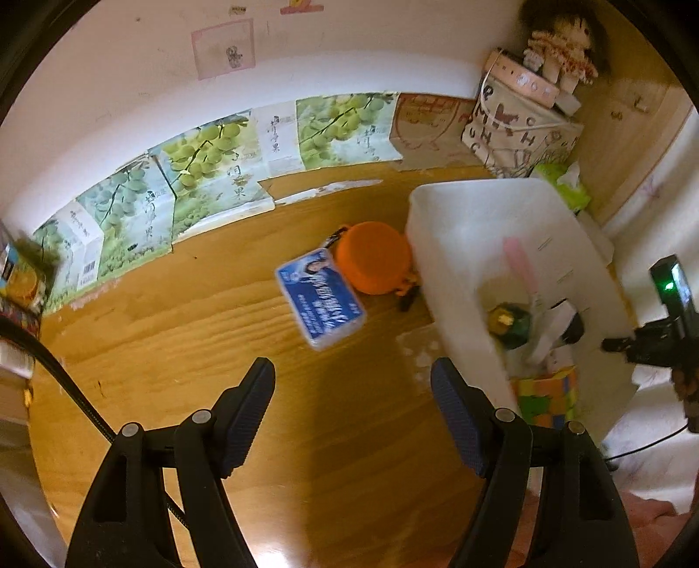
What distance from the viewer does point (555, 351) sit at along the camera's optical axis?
9.95 inches

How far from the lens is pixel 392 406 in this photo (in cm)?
24.4

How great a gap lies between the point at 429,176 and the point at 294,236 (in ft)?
0.776

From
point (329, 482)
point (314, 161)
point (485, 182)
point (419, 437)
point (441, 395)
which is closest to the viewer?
point (441, 395)

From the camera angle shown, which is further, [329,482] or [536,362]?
[536,362]

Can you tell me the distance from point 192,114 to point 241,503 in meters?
0.457

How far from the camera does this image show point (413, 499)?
7.94 inches

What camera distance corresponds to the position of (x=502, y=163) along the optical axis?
1.242ft

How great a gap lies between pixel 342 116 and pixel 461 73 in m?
0.226

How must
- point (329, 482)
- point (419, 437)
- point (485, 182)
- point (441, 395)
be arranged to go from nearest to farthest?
point (441, 395)
point (329, 482)
point (419, 437)
point (485, 182)

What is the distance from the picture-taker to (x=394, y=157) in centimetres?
39.9

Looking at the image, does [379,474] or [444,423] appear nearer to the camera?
[379,474]

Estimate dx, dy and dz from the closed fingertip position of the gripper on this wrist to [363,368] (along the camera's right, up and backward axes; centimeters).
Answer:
(1.2, -4.2, -12.8)

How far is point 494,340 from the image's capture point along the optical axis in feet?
0.874

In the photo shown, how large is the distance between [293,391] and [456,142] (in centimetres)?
51.7

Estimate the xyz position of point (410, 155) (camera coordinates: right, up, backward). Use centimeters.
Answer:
(10.1, 23.2, -40.6)

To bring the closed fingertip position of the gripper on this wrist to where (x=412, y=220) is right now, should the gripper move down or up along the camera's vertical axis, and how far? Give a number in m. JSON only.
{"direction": "up", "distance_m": 0.106}

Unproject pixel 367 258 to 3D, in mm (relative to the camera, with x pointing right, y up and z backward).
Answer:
(16, 33, -264)

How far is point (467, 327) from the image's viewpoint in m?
0.212

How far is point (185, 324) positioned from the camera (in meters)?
0.264

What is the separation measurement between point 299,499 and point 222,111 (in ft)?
1.500

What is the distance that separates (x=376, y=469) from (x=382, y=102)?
0.478m

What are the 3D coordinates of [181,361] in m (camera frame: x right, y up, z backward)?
(-0.186, -0.077, -0.245)

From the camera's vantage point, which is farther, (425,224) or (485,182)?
(485,182)

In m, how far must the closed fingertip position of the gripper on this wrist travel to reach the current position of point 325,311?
0.118

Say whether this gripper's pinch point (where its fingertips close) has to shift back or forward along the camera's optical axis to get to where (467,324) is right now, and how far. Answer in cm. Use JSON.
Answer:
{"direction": "forward", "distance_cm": 8.0}

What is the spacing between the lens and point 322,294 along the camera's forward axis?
25.3cm
